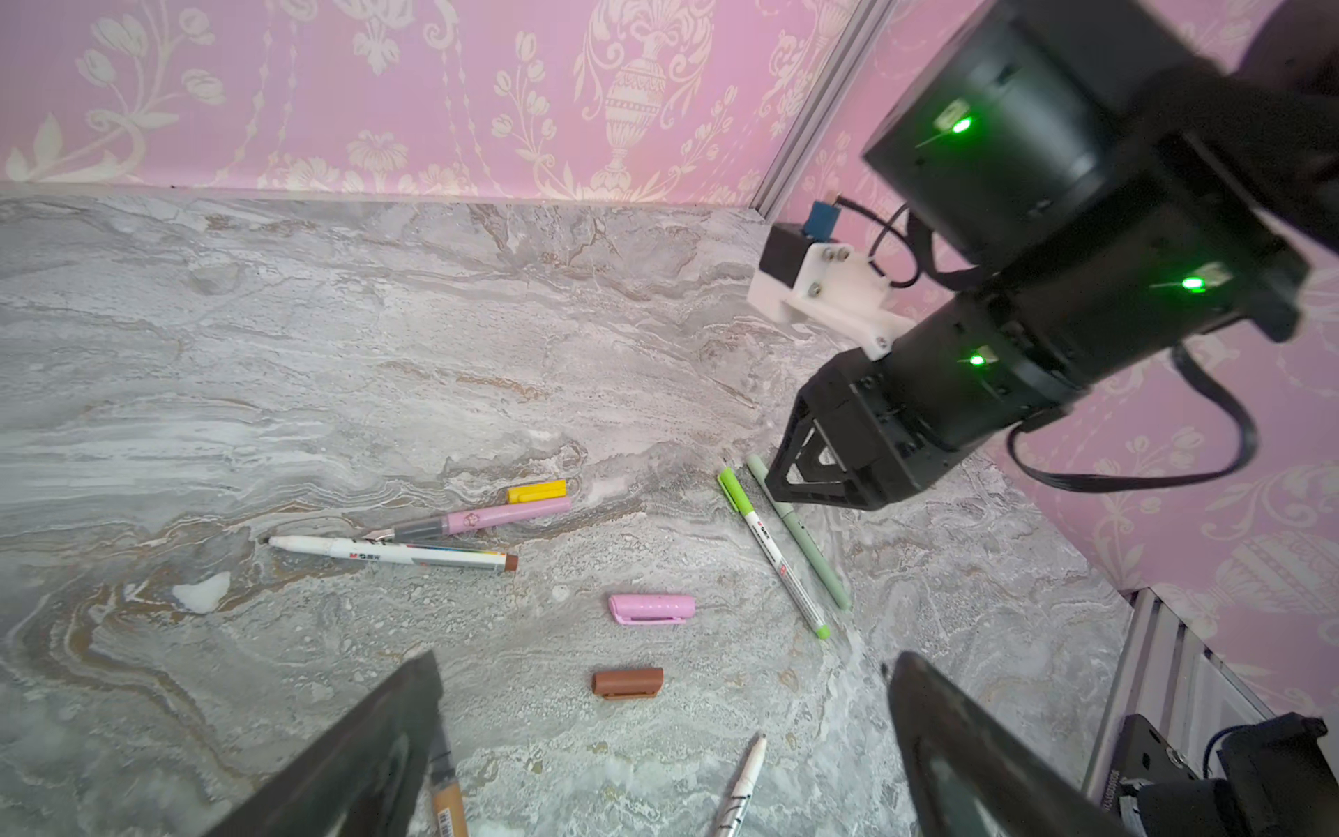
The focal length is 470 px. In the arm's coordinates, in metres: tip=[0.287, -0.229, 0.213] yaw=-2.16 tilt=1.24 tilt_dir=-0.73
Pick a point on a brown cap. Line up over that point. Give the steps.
Brown cap: pixel (630, 684)
Spot straight below the gripper: (504, 798)
Offset right in the picture ≈ 0.059 m
Offset up in the picture ≈ 0.050 m
Picture right, in the arm's axes = (cos(yaw), sin(yaw)) = (cos(-2.16), sin(-2.16)) = (-0.556, -0.831)
Picture up, in the arm's axes = (-sin(yaw), cos(yaw)) = (0.831, -0.556)
Move = offset right × picture right + offset up × picture up = 0.059 × (-0.556, -0.831) + 0.050 × (0.831, -0.556) = (0.009, -0.077) m
Target = tip + move = (0.287, -0.229) + (0.009, -0.077) = (0.296, -0.306) m
Length of the move = √(0.009² + (-0.077)²) = 0.078 m
Lined up before moving (within 0.02 m)? 0.078 ≥ 0.02, so no
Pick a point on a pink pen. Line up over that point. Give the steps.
Pink pen: pixel (457, 521)
Spot straight below the gripper: (504, 798)
Offset right in the picture ≈ -0.058 m
Offset up in the picture ≈ 0.125 m
Picture right, in the arm's axes = (cos(yaw), sin(yaw)) = (cos(-2.16), sin(-2.16)) = (-0.556, -0.831)
Picture up, in the arm's axes = (-sin(yaw), cos(yaw)) = (0.831, -0.556)
Move = offset right × picture right + offset up × picture up = -0.058 × (-0.556, -0.831) + 0.125 × (0.831, -0.556) = (0.136, -0.021) m
Target = tip + move = (0.287, -0.229) + (0.136, -0.021) = (0.423, -0.250) m
Length of the move = √(0.136² + (-0.021)²) = 0.138 m
Lined up before moving (within 0.02 m)? 0.138 ≥ 0.02, so no
